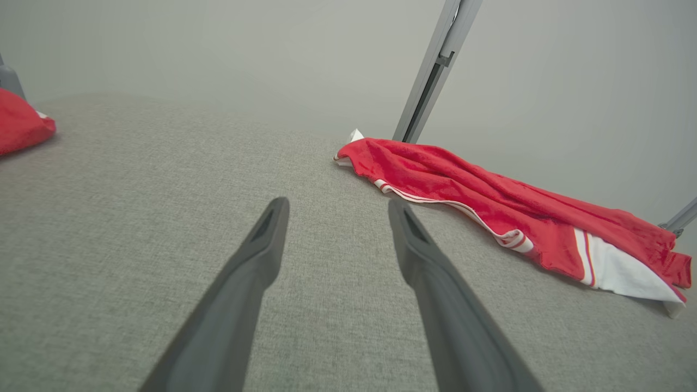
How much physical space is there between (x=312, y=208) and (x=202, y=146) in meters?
0.152

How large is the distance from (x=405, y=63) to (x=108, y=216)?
617mm

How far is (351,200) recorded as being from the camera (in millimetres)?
268

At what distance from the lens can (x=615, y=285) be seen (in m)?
0.252

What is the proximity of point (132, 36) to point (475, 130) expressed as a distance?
86.4cm

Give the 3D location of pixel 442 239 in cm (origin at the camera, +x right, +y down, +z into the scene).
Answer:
(9.1, 4.9, 25.3)

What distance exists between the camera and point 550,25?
574mm

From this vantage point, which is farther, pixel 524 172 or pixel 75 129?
pixel 524 172

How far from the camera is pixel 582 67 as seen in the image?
0.623 meters

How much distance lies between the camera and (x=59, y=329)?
12.9 centimetres

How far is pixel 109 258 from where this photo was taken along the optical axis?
16.4 centimetres

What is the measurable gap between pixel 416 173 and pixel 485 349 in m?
0.255

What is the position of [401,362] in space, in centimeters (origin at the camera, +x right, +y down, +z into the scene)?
(3.2, 10.5, 15.8)

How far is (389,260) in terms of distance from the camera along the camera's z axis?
0.708ft

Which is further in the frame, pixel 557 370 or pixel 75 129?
pixel 75 129

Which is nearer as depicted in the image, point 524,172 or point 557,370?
point 557,370

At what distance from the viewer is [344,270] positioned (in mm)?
199
